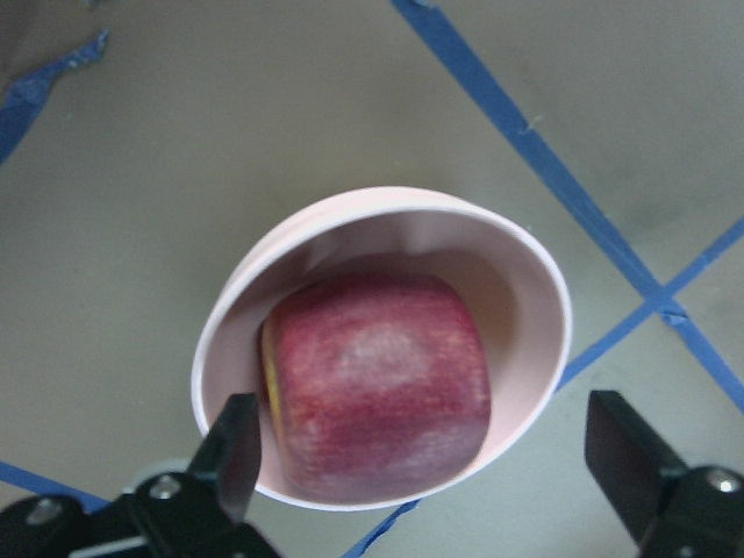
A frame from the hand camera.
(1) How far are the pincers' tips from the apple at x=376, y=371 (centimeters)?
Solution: 1.7 cm
